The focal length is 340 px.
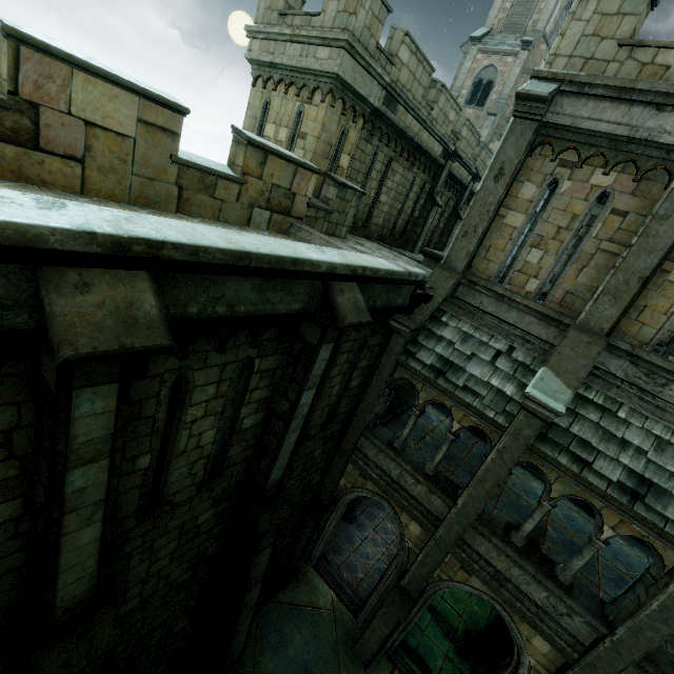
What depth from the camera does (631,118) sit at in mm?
6219

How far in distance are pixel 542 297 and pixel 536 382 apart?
15.3 ft

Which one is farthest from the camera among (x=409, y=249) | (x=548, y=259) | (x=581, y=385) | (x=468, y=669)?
(x=409, y=249)

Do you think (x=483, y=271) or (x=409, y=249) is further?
(x=409, y=249)

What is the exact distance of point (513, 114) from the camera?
7.18m

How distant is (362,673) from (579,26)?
16.1 metres

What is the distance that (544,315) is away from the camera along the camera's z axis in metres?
7.44

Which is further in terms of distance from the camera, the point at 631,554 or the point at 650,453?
the point at 631,554

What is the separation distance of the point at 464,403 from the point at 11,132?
29.0 ft

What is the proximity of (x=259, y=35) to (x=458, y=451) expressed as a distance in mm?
14553

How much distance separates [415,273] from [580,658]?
26.6 feet

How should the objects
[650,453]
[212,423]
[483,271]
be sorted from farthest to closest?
[483,271]
[650,453]
[212,423]

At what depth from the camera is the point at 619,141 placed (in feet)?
21.1

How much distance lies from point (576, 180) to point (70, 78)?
8963 millimetres

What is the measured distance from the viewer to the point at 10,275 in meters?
2.29

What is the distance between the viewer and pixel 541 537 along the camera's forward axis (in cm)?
923

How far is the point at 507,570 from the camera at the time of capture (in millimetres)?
7371

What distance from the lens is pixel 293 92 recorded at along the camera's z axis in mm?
9930

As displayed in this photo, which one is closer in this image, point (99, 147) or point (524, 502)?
point (99, 147)

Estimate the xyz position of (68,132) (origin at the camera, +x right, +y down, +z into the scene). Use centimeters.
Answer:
(-389, -297, 489)

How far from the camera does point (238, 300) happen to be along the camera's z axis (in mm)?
3910

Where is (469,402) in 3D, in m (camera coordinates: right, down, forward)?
(2.91, 1.45, 7.41)

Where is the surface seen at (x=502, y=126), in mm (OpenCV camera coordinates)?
(13397, -16969, 27219)
